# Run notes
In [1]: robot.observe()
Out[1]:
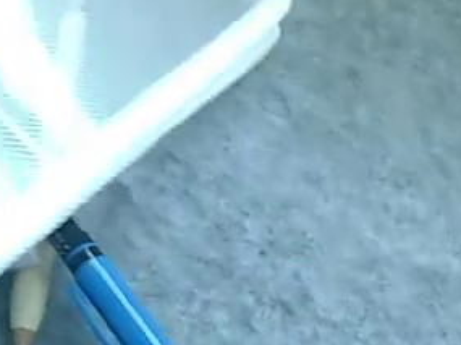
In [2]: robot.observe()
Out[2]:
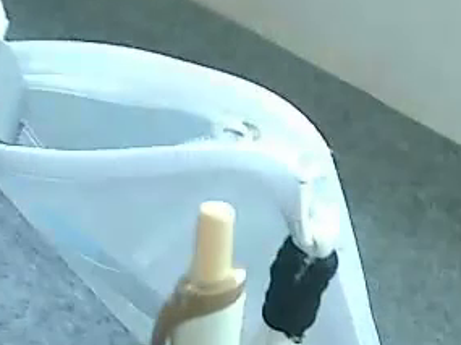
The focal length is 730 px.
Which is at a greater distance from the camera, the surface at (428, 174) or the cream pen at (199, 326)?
surface at (428, 174)
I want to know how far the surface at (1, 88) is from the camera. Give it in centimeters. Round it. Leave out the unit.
22
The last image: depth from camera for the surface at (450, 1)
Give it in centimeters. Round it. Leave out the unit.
51
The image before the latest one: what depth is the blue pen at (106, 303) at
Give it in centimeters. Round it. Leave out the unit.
21
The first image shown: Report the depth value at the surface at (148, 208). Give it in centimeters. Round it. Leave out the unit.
25
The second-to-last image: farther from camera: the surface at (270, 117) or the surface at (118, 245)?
surface at (270, 117)
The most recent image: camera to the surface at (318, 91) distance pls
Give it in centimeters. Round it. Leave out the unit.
60
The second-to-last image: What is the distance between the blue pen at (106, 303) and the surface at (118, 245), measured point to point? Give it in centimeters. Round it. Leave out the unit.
3
